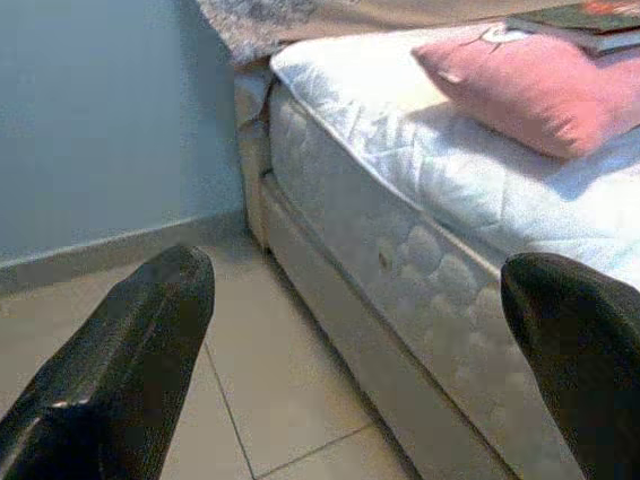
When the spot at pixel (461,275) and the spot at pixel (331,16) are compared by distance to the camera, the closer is the spot at pixel (461,275).
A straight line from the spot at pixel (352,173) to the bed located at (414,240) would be 6.5 inches long.
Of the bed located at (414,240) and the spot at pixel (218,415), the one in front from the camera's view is the bed located at (414,240).
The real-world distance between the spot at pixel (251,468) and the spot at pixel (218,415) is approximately 4.8 inches.
